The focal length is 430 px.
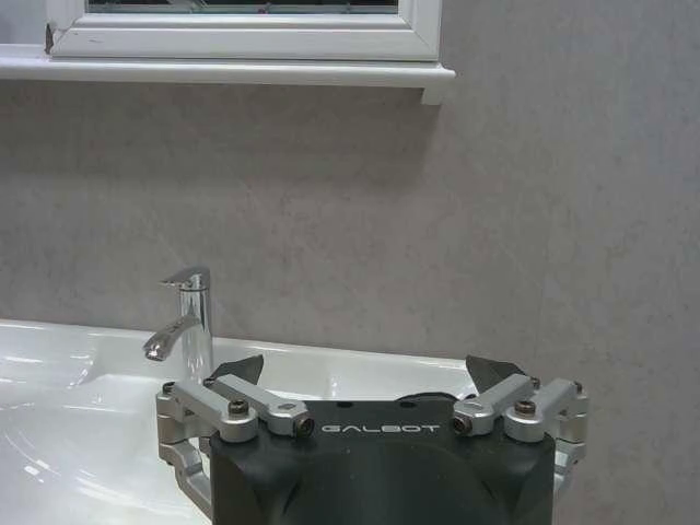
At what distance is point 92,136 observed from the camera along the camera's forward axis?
654mm

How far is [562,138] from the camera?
577 millimetres

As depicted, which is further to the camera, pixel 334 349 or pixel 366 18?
pixel 334 349

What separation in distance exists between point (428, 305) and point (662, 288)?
12.88 inches

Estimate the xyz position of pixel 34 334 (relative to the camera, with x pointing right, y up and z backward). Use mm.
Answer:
(-499, -113, -685)

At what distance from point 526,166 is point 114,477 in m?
0.699

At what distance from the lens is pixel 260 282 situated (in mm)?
659

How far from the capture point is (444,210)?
2.005 feet

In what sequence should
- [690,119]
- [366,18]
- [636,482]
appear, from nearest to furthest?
[366,18]
[690,119]
[636,482]

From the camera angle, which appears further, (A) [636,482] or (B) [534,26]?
(A) [636,482]

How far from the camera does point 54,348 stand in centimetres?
67.2

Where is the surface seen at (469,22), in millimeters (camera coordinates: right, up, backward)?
(172, 327, -568)

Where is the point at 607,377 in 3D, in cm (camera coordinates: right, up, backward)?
(39.2, -16.8, -61.9)

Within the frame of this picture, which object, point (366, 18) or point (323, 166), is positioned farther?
point (323, 166)

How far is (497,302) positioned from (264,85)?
1.519 ft

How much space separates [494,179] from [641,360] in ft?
1.114

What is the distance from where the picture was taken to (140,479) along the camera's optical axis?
560 millimetres

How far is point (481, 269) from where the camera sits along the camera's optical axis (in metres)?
0.618

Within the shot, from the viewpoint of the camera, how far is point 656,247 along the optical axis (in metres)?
0.583

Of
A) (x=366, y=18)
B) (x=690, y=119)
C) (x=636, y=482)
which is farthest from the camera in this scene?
(x=636, y=482)

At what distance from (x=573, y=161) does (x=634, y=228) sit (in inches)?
4.99

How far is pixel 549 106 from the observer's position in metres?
0.573

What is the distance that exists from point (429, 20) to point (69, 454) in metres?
0.708
